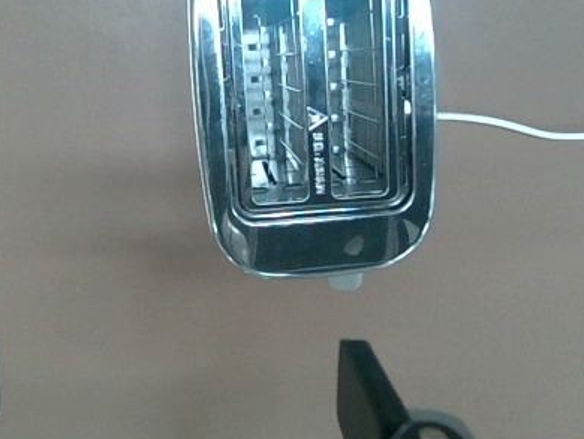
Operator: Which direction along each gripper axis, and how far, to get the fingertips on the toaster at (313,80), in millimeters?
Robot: 78 right, 75 up and 215 forward
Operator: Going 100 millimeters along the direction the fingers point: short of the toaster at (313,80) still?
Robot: yes
